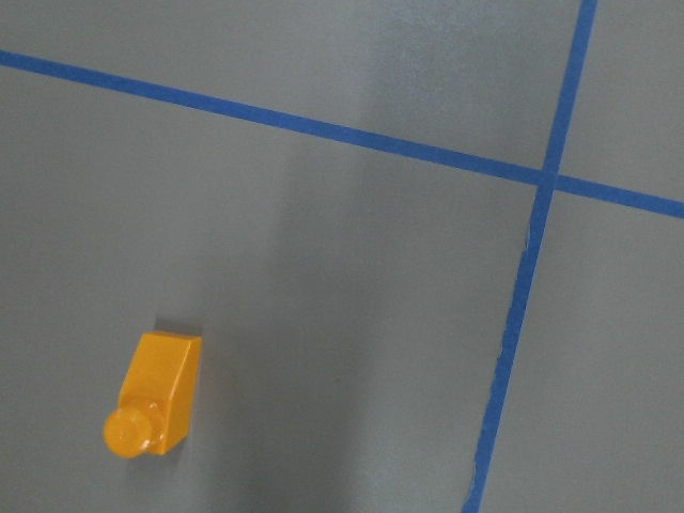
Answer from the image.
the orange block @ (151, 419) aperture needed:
1.7 in
